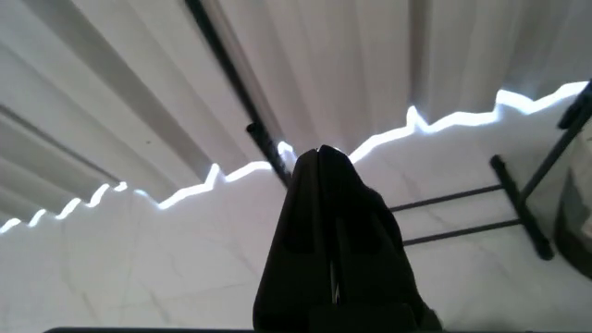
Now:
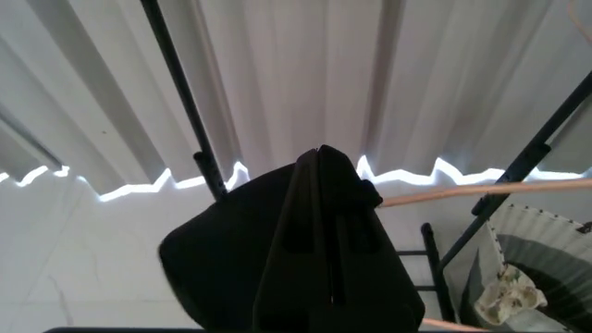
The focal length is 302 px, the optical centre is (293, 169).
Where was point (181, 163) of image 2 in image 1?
[226, 155]
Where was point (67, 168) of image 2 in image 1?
[124, 183]
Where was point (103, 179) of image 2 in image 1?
[158, 188]
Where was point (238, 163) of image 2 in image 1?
[281, 142]
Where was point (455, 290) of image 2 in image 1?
[545, 219]
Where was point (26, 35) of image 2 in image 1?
[58, 62]
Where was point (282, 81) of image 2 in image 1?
[310, 41]
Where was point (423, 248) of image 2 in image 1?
[496, 182]
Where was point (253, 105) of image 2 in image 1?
[285, 75]
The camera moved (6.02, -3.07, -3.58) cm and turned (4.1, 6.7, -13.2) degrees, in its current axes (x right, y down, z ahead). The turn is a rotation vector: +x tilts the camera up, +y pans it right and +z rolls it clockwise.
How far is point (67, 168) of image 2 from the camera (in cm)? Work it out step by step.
In image 1: (124, 183)
Lens distortion: small
Corrected for the turn = (124, 183) rotated by (-4.1, -6.7, 13.2) degrees = (73, 160)
Parallax in y = 160 - 168 = -8 px, too small to triangulate
Depth by eye: about 149.2 cm
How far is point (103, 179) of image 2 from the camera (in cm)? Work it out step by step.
In image 1: (158, 188)
Lens distortion: small
Corrected for the turn = (158, 188) rotated by (-4.1, -6.7, 13.2) degrees = (109, 174)
Parallax in x = 109 - 103 = 6 px, too small to triangulate
Depth by eye: about 136.7 cm
